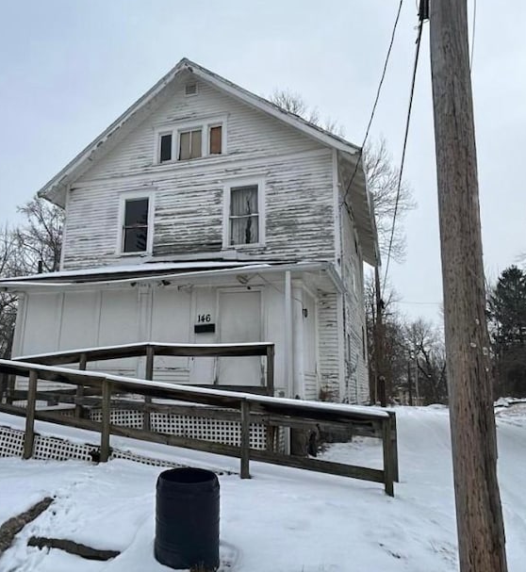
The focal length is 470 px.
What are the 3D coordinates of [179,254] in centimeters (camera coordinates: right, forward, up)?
(-216, 1208, 81)

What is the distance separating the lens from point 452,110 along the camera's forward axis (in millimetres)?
3285

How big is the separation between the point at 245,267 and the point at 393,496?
5.08 meters

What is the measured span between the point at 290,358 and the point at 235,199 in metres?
5.18

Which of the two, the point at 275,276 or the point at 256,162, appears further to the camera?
the point at 256,162

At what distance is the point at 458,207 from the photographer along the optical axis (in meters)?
3.18

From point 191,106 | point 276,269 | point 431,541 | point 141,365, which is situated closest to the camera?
point 431,541

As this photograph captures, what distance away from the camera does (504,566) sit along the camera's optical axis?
2.79 m

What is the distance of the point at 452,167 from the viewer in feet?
10.6

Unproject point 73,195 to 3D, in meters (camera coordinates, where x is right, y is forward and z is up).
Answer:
(-5.48, 13.54, 2.63)

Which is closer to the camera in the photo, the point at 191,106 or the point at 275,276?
the point at 275,276

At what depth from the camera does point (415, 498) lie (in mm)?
4991

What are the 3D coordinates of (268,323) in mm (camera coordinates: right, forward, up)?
(109, 9741, -782)

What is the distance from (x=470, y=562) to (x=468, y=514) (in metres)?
0.27

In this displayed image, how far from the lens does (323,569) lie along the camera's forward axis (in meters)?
3.10

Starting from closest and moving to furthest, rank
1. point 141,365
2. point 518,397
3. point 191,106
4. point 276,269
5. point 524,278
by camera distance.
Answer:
1. point 276,269
2. point 141,365
3. point 191,106
4. point 518,397
5. point 524,278

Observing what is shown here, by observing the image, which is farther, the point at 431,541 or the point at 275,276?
the point at 275,276

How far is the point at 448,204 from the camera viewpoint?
127 inches

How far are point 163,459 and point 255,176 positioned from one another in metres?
8.01

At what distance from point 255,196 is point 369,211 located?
4.15m

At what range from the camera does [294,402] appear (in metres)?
5.28

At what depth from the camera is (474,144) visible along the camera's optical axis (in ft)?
10.9

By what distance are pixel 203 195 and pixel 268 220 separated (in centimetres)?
204
